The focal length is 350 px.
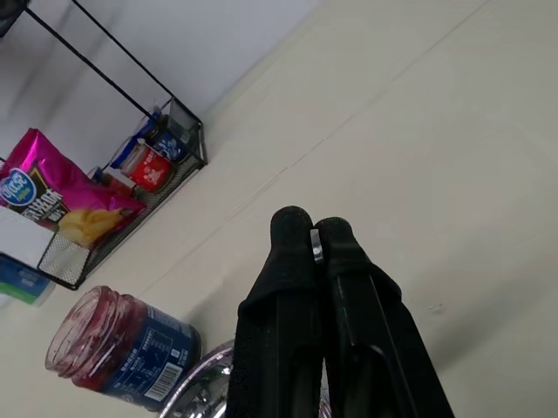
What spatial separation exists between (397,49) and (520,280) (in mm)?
269

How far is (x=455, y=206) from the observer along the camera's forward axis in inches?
7.25

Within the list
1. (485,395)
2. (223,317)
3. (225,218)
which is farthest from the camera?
(225,218)

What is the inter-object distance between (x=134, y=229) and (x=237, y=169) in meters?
0.216

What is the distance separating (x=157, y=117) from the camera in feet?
1.689

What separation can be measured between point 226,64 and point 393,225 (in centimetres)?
52.9

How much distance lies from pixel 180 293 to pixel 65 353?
4.76 inches

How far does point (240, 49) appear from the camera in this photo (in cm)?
61.9

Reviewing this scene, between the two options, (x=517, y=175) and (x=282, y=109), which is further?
(x=282, y=109)

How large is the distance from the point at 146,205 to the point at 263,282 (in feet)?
1.697

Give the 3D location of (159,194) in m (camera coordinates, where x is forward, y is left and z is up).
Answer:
(0.531, 0.180, 0.023)

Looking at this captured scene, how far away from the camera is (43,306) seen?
24.10 inches

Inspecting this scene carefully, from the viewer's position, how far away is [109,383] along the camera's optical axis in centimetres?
20.6

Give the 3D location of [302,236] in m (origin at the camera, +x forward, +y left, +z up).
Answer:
(0.086, -0.007, -0.007)

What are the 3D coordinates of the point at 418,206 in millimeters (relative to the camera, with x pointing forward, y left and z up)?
(200, -83, 1)

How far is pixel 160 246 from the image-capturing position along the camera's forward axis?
0.417 metres

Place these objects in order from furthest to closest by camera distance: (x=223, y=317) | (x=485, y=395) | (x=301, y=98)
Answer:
(x=301, y=98) > (x=223, y=317) > (x=485, y=395)

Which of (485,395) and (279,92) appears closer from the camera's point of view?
(485,395)

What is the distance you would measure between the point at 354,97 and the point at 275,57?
308 millimetres

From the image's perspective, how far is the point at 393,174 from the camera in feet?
0.756

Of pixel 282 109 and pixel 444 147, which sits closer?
pixel 444 147

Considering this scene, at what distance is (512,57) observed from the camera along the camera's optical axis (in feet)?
0.746

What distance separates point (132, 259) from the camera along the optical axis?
17.82 inches
